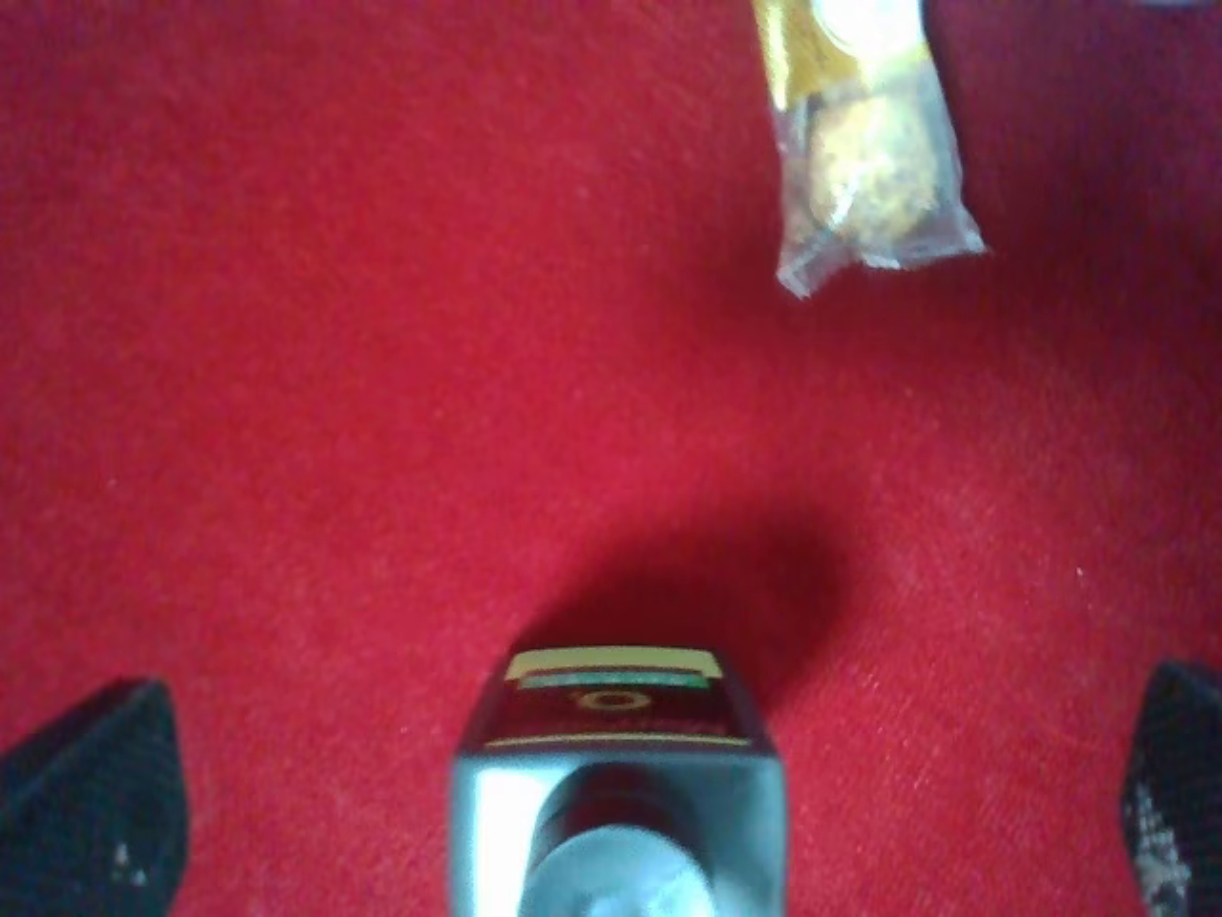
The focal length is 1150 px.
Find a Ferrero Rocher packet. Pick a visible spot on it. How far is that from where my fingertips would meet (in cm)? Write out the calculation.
Where the fingertips would meet: pixel (653, 747), depth ≈ 12.4 cm
Ferrero Rocher packet: pixel (871, 176), depth ≈ 27.6 cm
Forward = object depth - fingertip depth = 27.6 - 12.4 = 15.2 cm
Right of the fingertips ≈ 5.6 cm
Down from the fingertips ≈ -9.8 cm
Distance = √(forward² + right² + down²) = √(15.2² + 5.6² + (-9.8)²) = 18.9 cm
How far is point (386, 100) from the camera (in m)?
0.293
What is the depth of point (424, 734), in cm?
30.8
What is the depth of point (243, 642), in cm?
30.2
